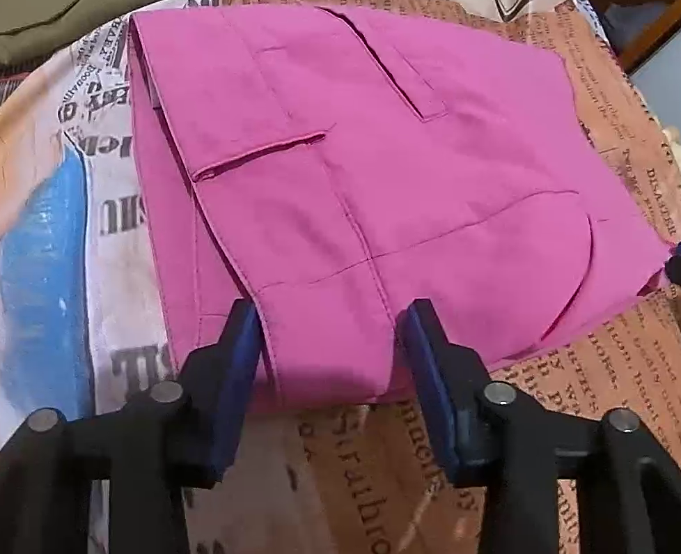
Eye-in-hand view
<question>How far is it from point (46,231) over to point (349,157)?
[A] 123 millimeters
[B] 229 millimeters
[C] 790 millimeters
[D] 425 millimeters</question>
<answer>A</answer>
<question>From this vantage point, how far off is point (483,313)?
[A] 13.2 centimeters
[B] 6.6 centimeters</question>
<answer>A</answer>
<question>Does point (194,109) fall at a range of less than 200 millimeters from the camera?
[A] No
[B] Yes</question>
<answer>B</answer>
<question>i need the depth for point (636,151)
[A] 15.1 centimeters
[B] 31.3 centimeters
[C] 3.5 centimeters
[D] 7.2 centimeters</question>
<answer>B</answer>
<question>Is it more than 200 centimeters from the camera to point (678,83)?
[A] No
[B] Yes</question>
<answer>A</answer>
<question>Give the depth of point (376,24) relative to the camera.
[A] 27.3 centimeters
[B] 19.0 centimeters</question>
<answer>B</answer>
